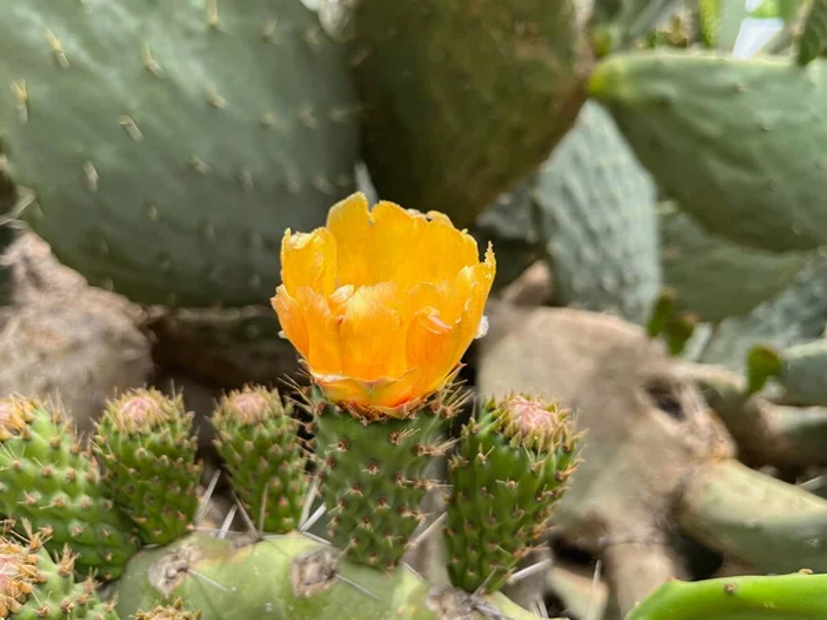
The Euclidean distance from the yellow cactus flower located at (x=382, y=303) to the flower petal located at (x=371, y=391) measures 0.9 in.
The depth at the flower petal located at (x=371, y=391) is 10.9 in.
From the viewpoint of this photo, the cactus bud with spines located at (x=505, y=487) is 11.8 in away.
In this image, the depth of the yellow cactus flower located at (x=382, y=303) is roughly 10.7 in.
Point (x=297, y=48) has a depth from the camera of 17.2 in.
